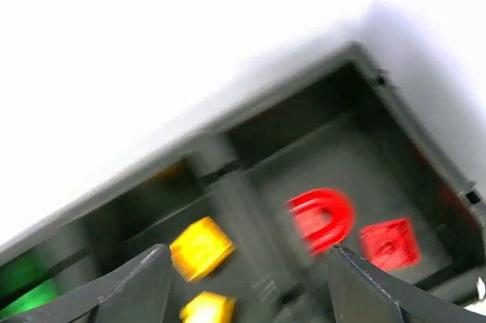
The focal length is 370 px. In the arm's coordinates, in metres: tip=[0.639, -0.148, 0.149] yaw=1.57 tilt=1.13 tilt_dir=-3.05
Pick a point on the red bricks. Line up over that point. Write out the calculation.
Red bricks: at (319, 219)
Spot straight below the gripper: (272, 268)
Offset right in the image ≈ 0.026 m
Offset up in the image ≈ 0.043 m
Image right, in the arm's axes = (cos(yaw), sin(yaw)) = (cos(1.57), sin(1.57)) = (0.001, 1.000)
Image up, in the arm's axes = (-sin(yaw), cos(yaw)) = (-1.000, 0.001)
Move = offset right × image right + offset up × image up = 0.026 × (0.001, 1.000) + 0.043 × (-1.000, 0.001) = (-0.043, 0.026) m
Target = tip + move = (0.639, -0.148) + (-0.043, 0.026) = (0.596, -0.122) m
Distance to move = √((-0.043)² + 0.026²) = 0.050 m
Lined up to begin with (within 0.02 m)? 0.050 ≥ 0.02, so no
